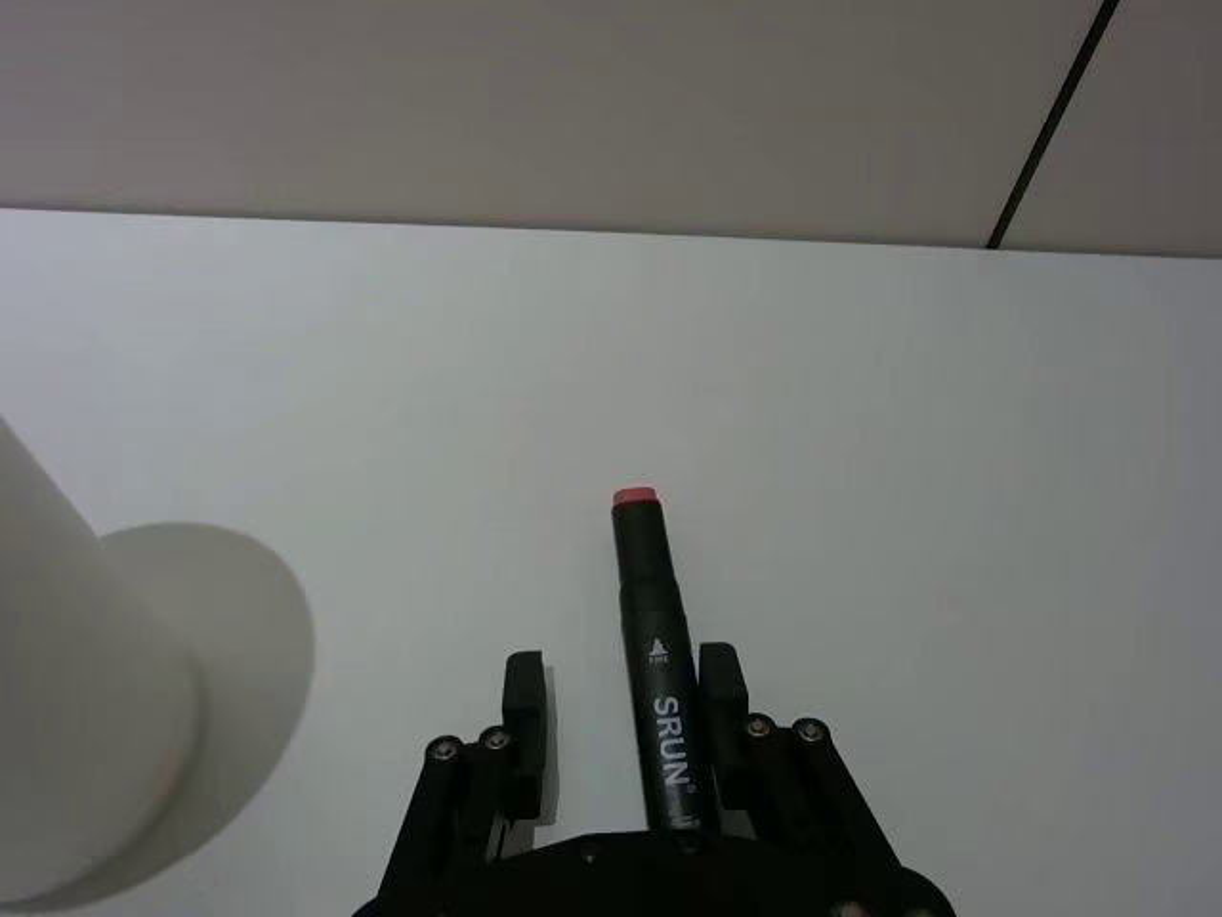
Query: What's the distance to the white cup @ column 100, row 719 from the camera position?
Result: 13.4 cm
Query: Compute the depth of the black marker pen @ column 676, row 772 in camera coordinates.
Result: 13.5 cm
